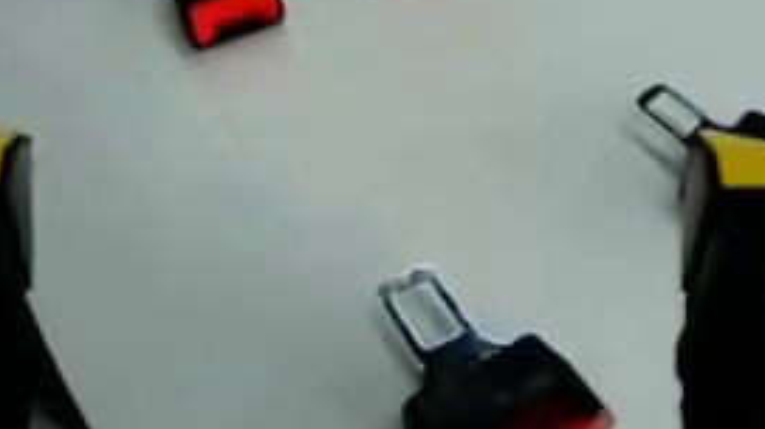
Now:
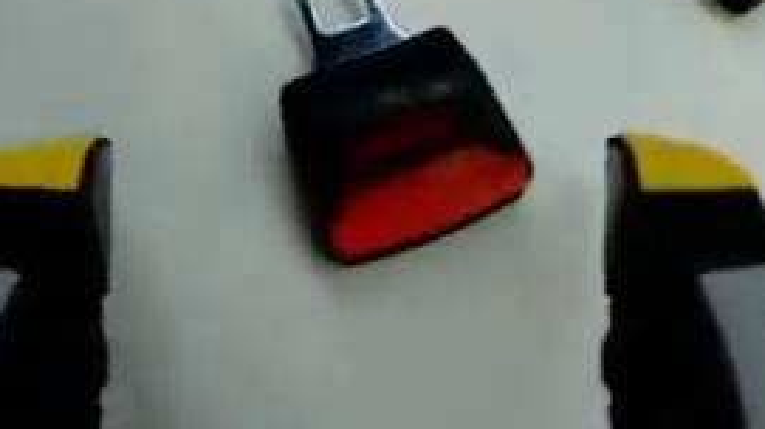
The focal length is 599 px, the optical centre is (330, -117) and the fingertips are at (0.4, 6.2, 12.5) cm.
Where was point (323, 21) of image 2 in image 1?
[422, 338]
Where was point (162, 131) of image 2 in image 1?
out of view
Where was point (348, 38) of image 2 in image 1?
[447, 350]
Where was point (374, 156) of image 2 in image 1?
out of view
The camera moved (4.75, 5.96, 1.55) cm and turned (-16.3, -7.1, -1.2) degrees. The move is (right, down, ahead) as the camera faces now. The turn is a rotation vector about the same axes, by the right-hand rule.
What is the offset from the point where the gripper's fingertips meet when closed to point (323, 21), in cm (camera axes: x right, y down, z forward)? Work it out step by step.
Match in image 1: (422, 338)
Lens distortion: too large to triangulate
Depth by eye ≈ 17.4 cm
Right of the camera = (x − centre x) × depth ÷ focal length = (323 − 330) × 17.4 ÷ 599 = -0.2 cm
Down from the camera = (y − centre y) × depth ÷ focal length = (21 − (-117)) × 17.4 ÷ 599 = 4.0 cm
Offset = (right, down, depth) − fingertips = (-0.2, 4.0, 17.4) − (0.4, 6.2, 12.5) = (-0.6, -2.2, 4.9) cm
Would closing now pinch that exact spot? no
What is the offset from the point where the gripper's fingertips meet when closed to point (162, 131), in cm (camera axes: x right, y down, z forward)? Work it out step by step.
Match in image 1: out of view, so can't triangulate
Depth by eye ≈ 15.5 cm
Right of the camera ≈ -4.8 cm
Down from the camera ≈ 7.1 cm
Offset = (right, down, depth) − fingertips = (-4.8, 7.1, 15.5) − (0.4, 6.2, 12.5) = (-5.2, 0.9, 3.0) cm
Would closing now pinch that exact spot? no
